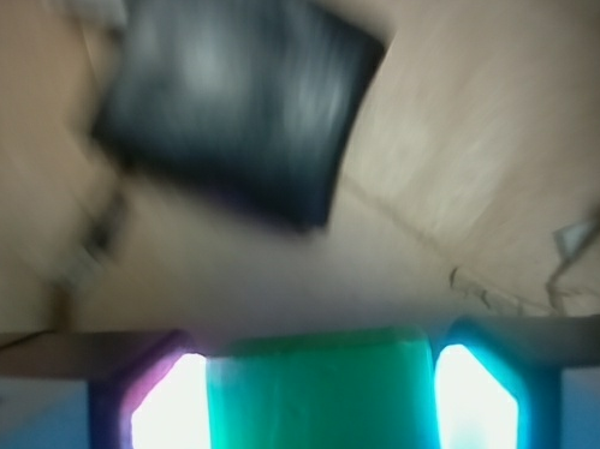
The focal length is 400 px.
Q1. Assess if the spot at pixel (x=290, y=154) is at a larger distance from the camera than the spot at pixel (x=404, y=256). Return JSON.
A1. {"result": false}

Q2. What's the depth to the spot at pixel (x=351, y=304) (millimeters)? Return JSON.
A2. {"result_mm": 97}

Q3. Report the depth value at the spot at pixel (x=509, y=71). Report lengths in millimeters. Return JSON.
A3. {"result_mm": 93}

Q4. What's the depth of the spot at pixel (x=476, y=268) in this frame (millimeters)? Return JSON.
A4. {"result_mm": 98}

